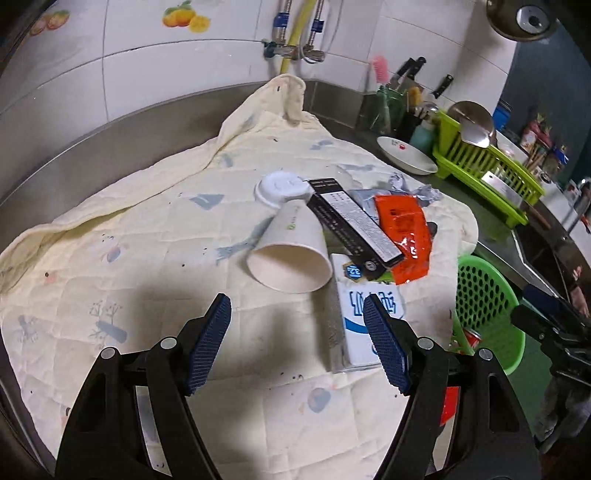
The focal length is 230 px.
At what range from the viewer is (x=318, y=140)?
0.497m

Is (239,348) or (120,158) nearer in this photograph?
(239,348)

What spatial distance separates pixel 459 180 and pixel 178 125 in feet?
2.545

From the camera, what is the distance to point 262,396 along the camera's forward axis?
0.503ft

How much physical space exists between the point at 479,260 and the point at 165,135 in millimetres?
667

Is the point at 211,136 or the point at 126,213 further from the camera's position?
the point at 211,136

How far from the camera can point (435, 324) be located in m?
0.225

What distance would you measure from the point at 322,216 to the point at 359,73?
2.031ft

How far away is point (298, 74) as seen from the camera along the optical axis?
1.828 feet

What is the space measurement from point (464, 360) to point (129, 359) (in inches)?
5.23

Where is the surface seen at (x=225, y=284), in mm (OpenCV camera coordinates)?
(-73, 46, 219)

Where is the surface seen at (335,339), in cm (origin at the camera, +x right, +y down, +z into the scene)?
(3.3, 8.5, 17.8)

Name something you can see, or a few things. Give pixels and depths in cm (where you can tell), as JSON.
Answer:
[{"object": "orange packet", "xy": [405, 236], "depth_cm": 24.6}, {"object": "black box", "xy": [355, 225], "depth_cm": 21.1}, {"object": "white lid", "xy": [283, 187], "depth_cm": 31.7}, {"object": "paper cup", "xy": [292, 255]}, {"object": "milk carton", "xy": [355, 339], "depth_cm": 15.9}, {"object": "cream quilted cloth", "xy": [148, 240], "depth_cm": 23.2}]

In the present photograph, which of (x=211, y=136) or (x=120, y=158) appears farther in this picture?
(x=211, y=136)

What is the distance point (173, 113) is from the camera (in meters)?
0.295

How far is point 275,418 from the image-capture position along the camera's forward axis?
0.463ft

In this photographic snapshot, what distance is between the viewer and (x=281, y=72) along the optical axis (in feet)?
1.595

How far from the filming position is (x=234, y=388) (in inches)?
6.05
